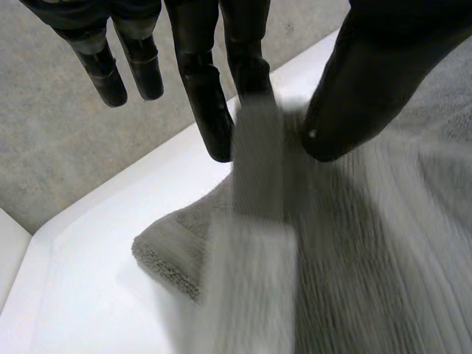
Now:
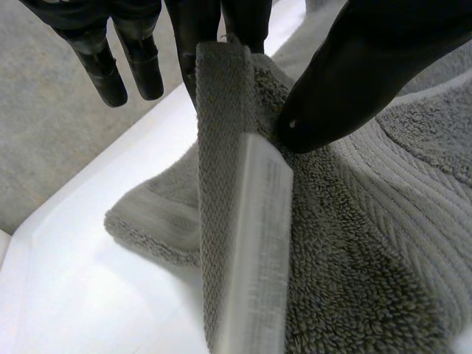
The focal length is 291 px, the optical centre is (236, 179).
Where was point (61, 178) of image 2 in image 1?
[86, 187]
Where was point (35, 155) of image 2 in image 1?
[66, 162]
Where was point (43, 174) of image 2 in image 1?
[70, 180]
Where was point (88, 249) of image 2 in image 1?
[110, 266]
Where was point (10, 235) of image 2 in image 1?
[31, 235]
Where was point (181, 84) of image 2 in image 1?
hidden
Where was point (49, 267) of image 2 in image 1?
[69, 277]
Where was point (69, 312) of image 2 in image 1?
[87, 328]
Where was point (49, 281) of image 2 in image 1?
[68, 291]
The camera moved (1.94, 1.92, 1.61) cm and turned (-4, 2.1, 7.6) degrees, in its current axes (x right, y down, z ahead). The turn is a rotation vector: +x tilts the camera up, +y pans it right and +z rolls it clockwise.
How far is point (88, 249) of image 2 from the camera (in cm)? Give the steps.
Match in image 1: (110, 266)
Lens distortion: small
Without the rotation = (110, 266) rotated by (4, -2.1, -7.6) degrees = (111, 262)
Shift in x = 111 − 88 = 23 px
Pixels from centre = 111 − 236 = -125 px
Depth = (focal length × move right − pixels from centre × move ahead) / shift = (291 × 1.94 − (-125) × 1.61) / 23 = (564.54 − (-201.25)) / 23 = 765.79 / 23 = 33.3 cm
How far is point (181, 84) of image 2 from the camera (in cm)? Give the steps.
Match in image 1: hidden, so can't triangulate
Depth by eye ≈ 67.3 cm
